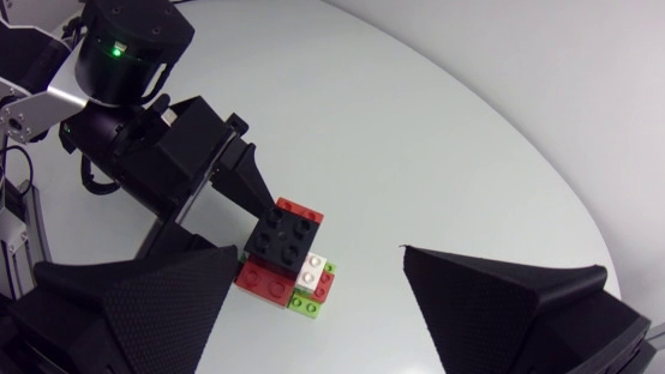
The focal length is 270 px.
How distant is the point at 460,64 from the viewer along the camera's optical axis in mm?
574

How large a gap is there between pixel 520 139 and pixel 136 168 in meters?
0.690

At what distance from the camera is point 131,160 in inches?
5.10

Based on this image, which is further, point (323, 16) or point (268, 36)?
point (323, 16)

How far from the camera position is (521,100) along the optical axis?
506 millimetres

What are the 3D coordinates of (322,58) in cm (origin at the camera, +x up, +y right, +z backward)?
(27.0, -2.0, -52.8)

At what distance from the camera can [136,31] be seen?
0.346 feet

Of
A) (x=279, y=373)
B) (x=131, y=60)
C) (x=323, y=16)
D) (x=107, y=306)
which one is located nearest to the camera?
(x=107, y=306)

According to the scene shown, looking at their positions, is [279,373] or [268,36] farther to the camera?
[268,36]

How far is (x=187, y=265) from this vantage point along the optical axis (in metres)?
0.071

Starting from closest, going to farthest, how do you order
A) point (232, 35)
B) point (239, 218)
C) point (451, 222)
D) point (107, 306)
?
point (107, 306) → point (239, 218) → point (451, 222) → point (232, 35)

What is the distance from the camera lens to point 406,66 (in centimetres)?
57.1

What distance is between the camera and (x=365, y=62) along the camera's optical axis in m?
0.544

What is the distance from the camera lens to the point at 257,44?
522mm

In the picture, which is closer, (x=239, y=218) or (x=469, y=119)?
(x=239, y=218)

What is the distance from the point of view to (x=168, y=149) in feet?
0.382

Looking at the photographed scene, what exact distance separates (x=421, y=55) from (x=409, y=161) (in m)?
0.377

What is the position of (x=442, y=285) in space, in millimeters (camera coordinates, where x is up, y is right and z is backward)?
(-32, 36, -81)

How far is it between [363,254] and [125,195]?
0.331m

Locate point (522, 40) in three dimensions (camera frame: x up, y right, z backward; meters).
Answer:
(0.313, 0.413, -0.418)

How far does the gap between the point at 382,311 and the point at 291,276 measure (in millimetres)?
185

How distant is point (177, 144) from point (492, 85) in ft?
2.193

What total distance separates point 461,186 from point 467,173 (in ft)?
0.117
